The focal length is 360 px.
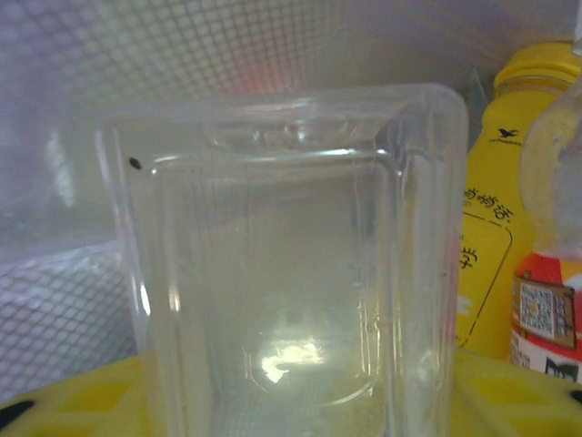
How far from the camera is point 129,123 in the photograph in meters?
0.100

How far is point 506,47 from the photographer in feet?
0.712

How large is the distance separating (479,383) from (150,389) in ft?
0.209

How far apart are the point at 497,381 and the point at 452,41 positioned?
0.230 metres

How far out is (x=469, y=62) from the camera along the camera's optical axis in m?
0.229

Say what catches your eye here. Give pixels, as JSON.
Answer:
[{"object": "clear bottle", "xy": [282, 255]}]

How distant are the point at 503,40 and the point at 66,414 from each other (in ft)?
0.894

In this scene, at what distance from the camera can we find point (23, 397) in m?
0.066

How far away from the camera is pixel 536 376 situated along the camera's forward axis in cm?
6.8

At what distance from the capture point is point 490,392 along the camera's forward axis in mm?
66

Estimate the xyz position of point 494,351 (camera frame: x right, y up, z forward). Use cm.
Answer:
(8.3, -5.5, 14.5)

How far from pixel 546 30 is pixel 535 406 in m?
0.231

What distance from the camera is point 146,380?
71 mm

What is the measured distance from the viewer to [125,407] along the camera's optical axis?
0.062 meters

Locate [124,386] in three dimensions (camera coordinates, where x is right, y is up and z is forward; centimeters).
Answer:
(-3.4, -3.3, 7.0)
